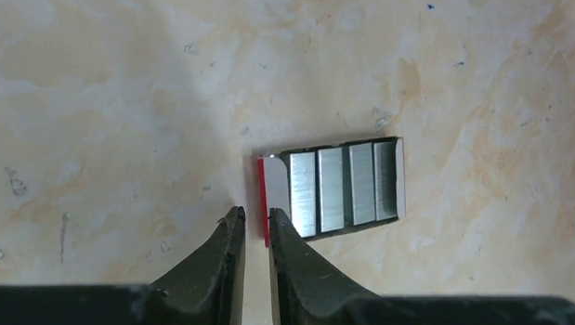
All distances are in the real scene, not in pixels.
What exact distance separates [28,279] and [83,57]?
0.082 metres

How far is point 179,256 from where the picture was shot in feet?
0.521

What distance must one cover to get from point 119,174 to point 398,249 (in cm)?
14.1

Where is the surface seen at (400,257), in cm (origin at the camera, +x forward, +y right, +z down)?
(21.1, 5.8, 4.9)

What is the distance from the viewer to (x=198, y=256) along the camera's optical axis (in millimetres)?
96

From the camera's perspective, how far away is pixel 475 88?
0.221 m

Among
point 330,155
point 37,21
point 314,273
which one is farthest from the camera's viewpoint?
point 330,155

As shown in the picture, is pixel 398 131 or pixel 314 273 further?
pixel 398 131

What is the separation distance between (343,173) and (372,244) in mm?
45

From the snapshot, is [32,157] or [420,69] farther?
[420,69]

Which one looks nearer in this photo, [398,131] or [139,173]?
[139,173]

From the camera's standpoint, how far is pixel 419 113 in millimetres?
206

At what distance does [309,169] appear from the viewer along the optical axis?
172mm

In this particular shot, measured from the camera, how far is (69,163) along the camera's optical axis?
0.138 metres

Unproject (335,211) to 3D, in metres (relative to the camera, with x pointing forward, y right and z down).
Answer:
(0.180, 0.021, 0.022)

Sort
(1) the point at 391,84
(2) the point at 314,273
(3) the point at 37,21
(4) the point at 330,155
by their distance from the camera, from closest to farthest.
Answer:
(2) the point at 314,273
(3) the point at 37,21
(4) the point at 330,155
(1) the point at 391,84

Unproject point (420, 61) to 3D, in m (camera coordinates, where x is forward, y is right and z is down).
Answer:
(0.203, 0.065, -0.050)

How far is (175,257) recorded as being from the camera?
158 millimetres

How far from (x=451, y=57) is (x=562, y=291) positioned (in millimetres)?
180

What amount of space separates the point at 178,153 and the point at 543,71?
217 mm

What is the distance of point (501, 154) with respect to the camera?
0.772 feet

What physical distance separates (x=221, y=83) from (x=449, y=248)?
0.154 metres

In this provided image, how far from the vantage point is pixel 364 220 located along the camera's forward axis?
0.614ft
